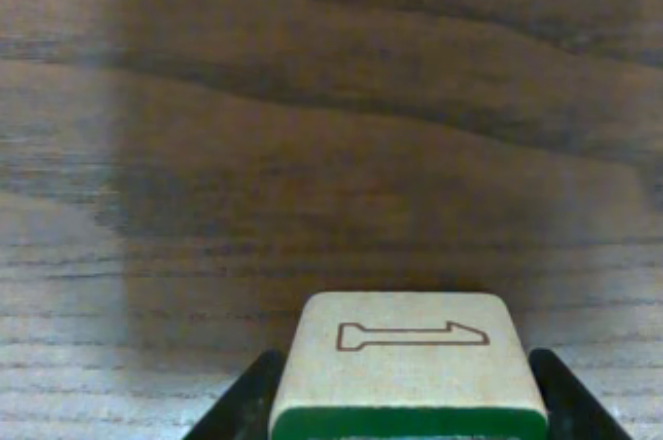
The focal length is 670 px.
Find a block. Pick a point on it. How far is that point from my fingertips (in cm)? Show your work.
Where the fingertips would meet: pixel (389, 391), depth ≈ 9.5 cm
Block: pixel (406, 430), depth ≈ 6.9 cm
Forward = object depth - fingertip depth = 6.9 - 9.5 = -2.6 cm
Right of the fingertips ≈ 0.2 cm
Down from the fingertips ≈ -0.5 cm
Straight-line distance = √(forward² + right² + down²) = √((-2.6)² + 0.2² + (-0.5)²) = 2.7 cm
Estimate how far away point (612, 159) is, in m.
0.099
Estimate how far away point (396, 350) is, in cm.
8.1
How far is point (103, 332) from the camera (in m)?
0.097
